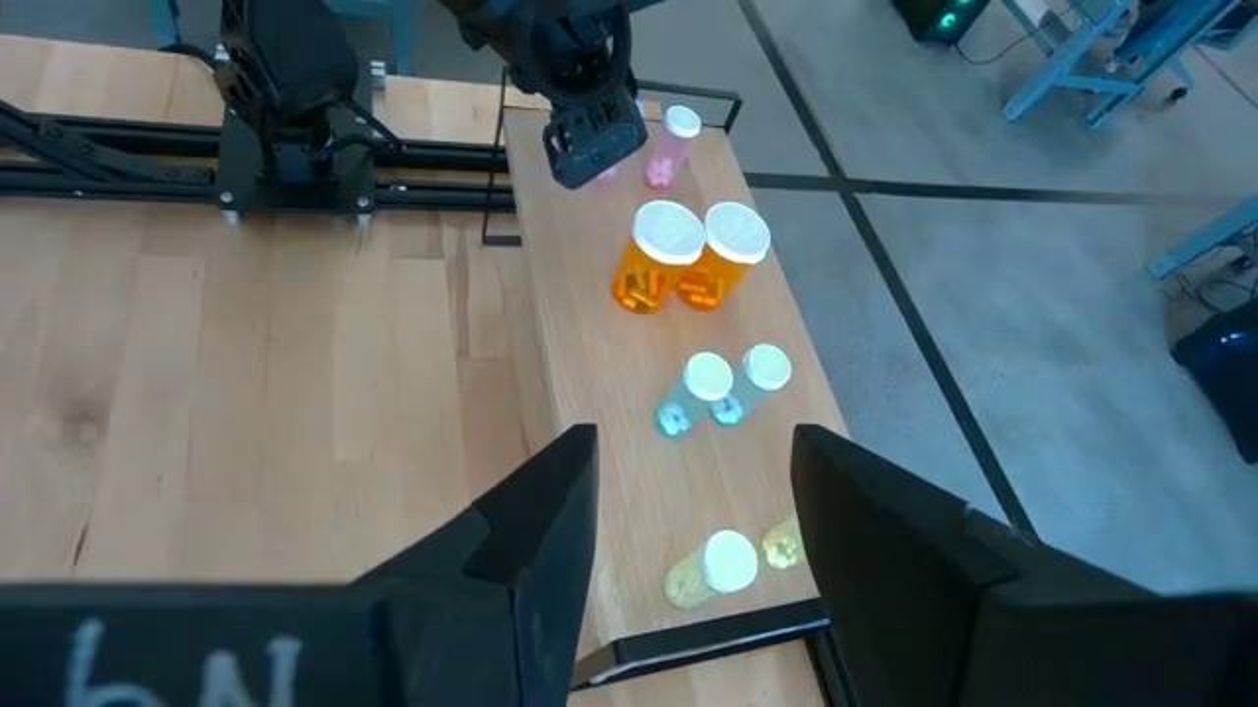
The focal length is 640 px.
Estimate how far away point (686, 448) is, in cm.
38.7
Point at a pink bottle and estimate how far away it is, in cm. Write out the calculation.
Position in the image: (683, 124)
Edges: (653, 185), (689, 108)
Apparent span = √((689 − 653)² + (185 − 108)²) = 85 px
Physical span ≈ 6.3 cm
Distance = focal length × physical span ÷ apparent span = 640 × 6.3 ÷ 85 = 47.4 cm
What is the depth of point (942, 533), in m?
0.068
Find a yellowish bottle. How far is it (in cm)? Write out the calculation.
Position in the image: (714, 572)
Edges: (699, 548), (721, 594)
Apparent span = √((721 − 699)² + (594 − 548)²) = 51 px
Physical span ≈ 2.2 cm
Distance = focal length × physical span ÷ apparent span = 640 × 2.2 ÷ 51 = 27.6 cm
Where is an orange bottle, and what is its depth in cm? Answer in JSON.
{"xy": [665, 246], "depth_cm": 38.6}
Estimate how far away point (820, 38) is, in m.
2.835
